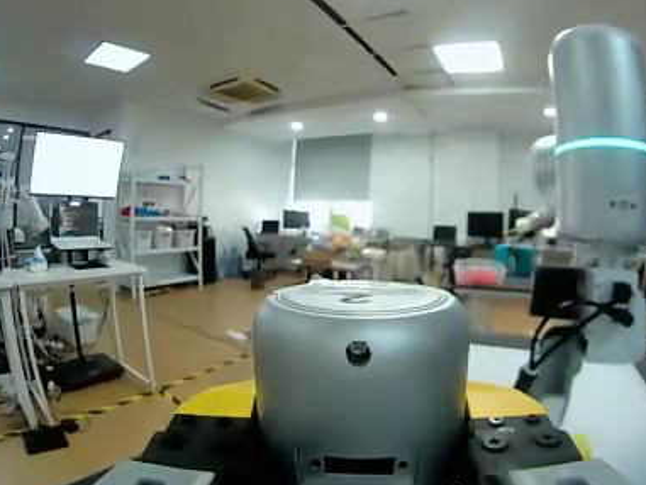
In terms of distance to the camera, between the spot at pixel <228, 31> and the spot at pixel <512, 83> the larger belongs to the spot at pixel <512, 83>.
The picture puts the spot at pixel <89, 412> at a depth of 1.48 meters.
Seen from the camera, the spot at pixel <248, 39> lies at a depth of 2.84 meters.
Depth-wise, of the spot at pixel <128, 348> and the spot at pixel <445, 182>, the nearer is the spot at pixel <128, 348>.
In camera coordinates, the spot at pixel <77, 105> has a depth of 4.05 meters.
